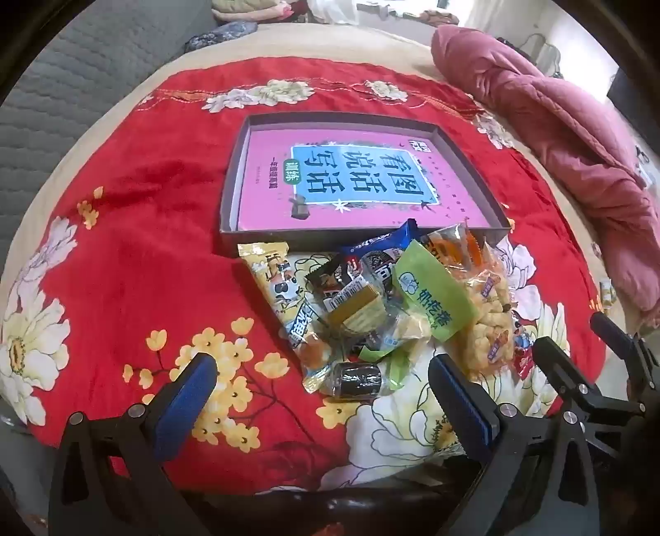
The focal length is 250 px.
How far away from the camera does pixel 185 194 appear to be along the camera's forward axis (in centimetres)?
24.4

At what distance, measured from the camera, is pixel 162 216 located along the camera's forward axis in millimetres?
230

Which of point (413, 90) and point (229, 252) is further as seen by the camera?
point (413, 90)

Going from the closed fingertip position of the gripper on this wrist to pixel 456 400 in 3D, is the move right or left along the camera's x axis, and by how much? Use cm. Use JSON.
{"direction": "right", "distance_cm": 5.1}

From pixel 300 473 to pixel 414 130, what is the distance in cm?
45.3

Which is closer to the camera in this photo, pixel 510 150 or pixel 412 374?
pixel 412 374

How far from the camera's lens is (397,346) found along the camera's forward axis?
16.8 cm

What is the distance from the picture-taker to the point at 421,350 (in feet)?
0.553

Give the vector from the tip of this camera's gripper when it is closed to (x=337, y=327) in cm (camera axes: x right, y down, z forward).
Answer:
(0.8, -0.6, 3.1)

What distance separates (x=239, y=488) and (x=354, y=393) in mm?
110

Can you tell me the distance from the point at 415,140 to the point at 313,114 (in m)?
0.163

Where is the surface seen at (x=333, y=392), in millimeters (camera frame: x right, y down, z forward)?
(6, 72, 157)

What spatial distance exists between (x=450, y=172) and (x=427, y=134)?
0.094m

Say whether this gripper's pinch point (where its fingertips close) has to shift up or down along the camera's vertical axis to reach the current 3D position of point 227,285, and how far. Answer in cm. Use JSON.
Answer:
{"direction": "up", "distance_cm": 3.2}

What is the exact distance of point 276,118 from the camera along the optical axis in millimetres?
304

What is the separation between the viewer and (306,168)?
0.279 m

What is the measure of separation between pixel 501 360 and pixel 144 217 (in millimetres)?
384

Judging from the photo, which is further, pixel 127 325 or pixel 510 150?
pixel 510 150

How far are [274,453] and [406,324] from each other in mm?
126

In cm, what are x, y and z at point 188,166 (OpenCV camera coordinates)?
(-16.2, -13.9, 25.0)

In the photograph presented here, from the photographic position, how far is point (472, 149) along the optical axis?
1.137 ft

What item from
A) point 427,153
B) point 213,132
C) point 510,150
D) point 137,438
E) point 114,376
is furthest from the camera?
point 510,150

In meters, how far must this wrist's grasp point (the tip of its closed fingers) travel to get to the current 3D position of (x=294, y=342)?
0.044

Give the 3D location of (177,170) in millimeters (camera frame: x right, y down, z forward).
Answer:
(-177, -135, 248)

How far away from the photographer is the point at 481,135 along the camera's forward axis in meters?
0.398

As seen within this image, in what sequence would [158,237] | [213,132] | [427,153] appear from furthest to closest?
[427,153] > [213,132] > [158,237]

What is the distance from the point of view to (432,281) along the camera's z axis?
0.598 feet
